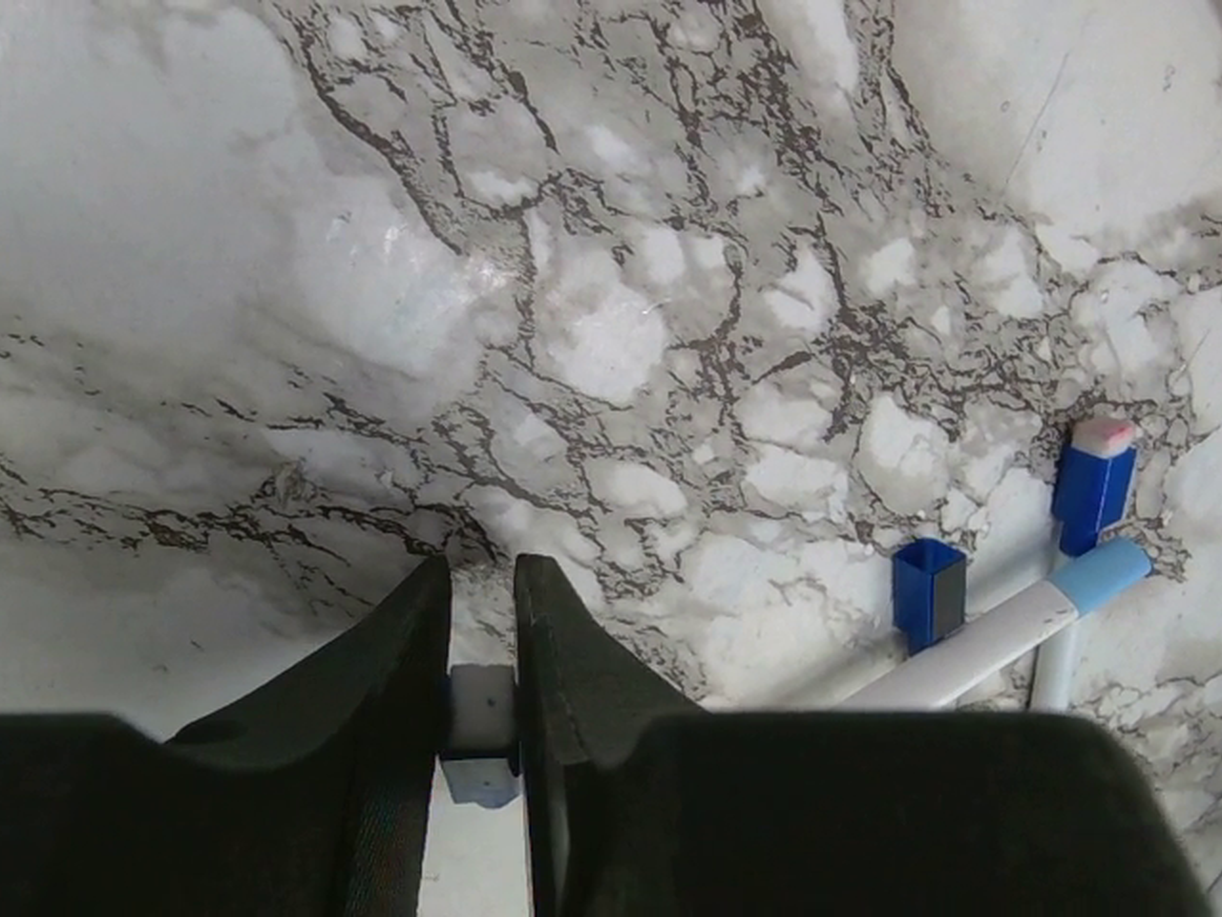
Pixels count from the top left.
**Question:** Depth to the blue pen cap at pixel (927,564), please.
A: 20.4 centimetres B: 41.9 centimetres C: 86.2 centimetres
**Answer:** A

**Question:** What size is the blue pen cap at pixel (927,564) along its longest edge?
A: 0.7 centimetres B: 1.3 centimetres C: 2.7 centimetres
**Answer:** C

